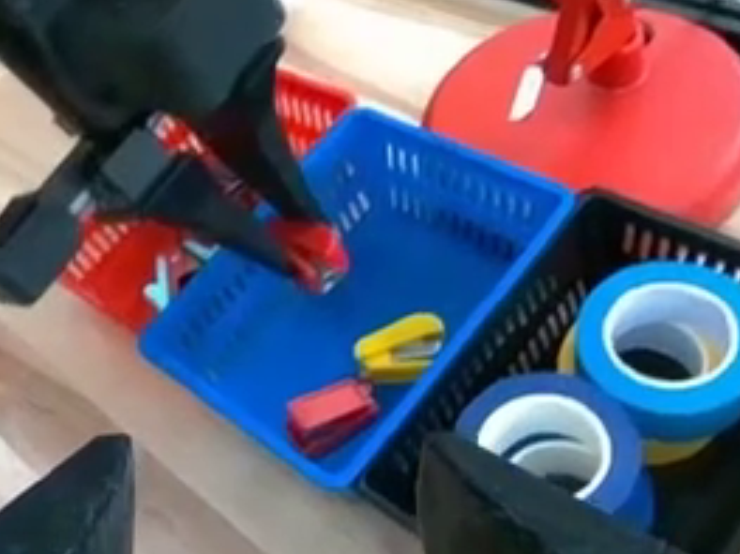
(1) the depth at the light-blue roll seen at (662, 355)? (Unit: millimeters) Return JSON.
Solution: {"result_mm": 360}
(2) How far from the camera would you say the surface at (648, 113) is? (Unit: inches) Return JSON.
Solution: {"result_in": 17.1}
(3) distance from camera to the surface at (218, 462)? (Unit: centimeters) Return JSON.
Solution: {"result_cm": 40.1}
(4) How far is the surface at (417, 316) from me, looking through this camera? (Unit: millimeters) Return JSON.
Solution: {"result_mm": 403}
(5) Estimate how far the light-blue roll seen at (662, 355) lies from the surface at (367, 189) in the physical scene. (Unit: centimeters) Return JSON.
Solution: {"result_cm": 15.7}
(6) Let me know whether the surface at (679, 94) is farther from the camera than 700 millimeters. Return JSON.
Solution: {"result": false}
